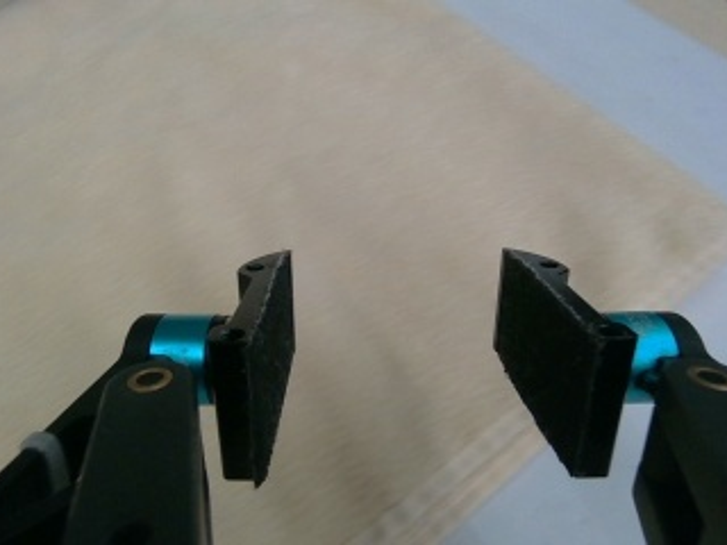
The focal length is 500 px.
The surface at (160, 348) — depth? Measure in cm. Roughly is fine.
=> Approximately 8 cm.
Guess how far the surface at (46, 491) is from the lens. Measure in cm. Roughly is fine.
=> 6 cm or so.
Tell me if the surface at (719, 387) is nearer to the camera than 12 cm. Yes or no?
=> Yes.
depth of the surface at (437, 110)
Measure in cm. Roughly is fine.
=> It's roughly 23 cm from the lens.
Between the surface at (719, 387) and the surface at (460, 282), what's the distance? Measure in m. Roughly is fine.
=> Around 0.12 m.
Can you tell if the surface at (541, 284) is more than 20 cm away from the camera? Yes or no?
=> No.
